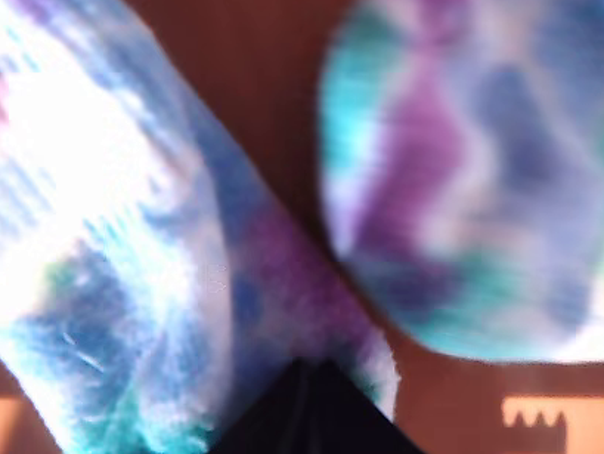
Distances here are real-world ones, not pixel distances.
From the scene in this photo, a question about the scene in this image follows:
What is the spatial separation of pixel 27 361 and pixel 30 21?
0.184 feet

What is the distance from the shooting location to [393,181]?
0.109 meters

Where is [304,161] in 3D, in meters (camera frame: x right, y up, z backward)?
(0.001, 0.013, -0.131)

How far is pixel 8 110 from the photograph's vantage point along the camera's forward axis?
0.365 feet

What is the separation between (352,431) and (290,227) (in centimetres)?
3.8

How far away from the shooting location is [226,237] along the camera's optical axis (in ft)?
0.373

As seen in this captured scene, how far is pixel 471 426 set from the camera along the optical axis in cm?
13.5

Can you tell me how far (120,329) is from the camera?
0.114 metres

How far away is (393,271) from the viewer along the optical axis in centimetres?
11.1

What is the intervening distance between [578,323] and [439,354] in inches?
1.24

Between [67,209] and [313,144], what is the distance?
0.047 m

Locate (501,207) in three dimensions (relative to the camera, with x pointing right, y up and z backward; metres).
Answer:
(0.032, 0.003, -0.109)

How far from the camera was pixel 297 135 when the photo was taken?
0.131 m

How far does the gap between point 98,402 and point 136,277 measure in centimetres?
2.3

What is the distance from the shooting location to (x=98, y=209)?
0.111 meters

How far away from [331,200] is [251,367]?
0.032 m

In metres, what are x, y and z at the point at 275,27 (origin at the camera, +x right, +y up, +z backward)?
(-0.005, 0.038, -0.129)

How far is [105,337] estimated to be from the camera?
0.114 meters
